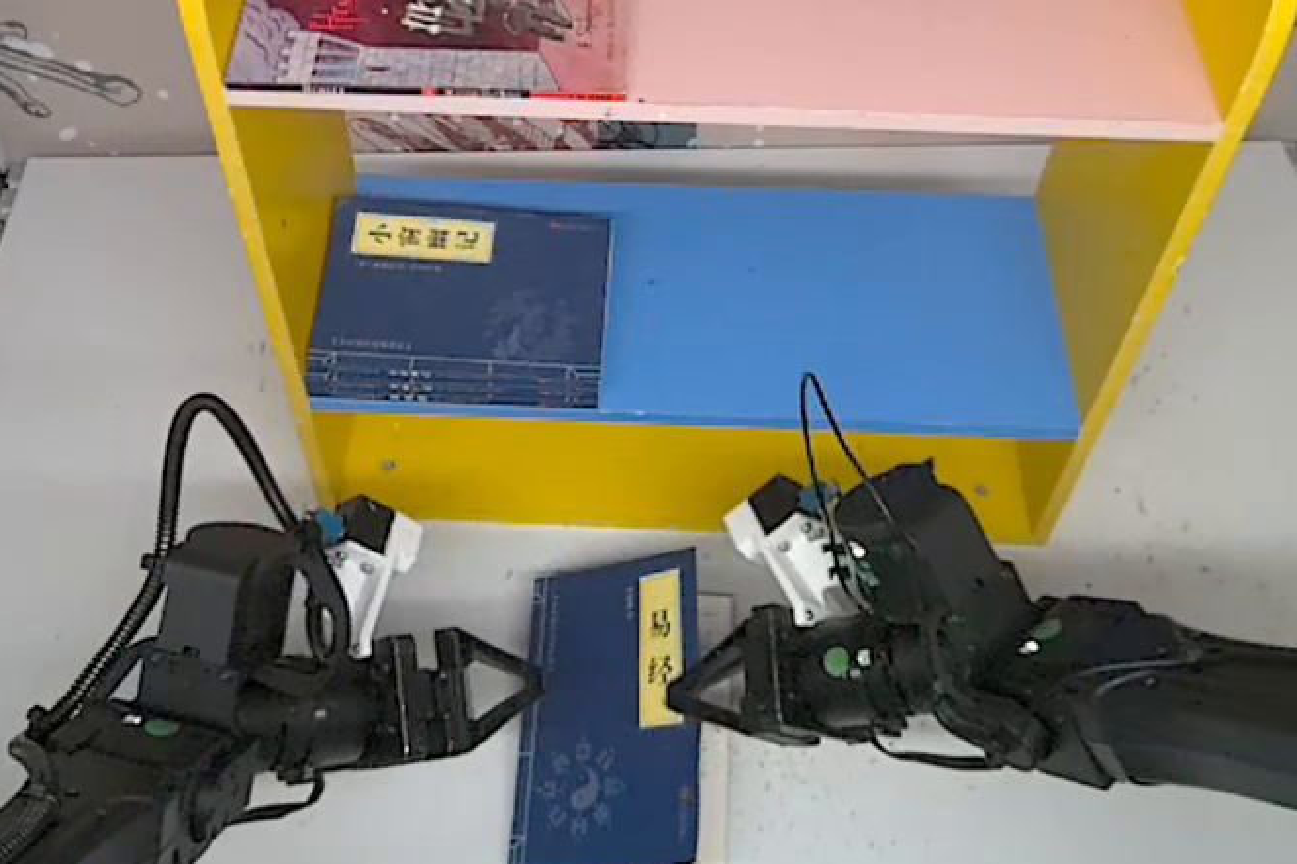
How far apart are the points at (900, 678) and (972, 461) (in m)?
0.325
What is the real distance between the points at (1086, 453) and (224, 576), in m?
0.540
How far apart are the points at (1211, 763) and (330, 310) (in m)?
0.565
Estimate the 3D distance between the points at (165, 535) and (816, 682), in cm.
34.6
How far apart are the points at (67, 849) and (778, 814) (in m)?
0.462
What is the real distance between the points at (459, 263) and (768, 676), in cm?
33.4
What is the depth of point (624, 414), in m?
0.897
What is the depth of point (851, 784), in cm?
88.5
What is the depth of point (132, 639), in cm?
69.4
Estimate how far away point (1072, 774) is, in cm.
65.0
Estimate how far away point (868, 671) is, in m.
0.743
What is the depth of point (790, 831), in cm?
86.7
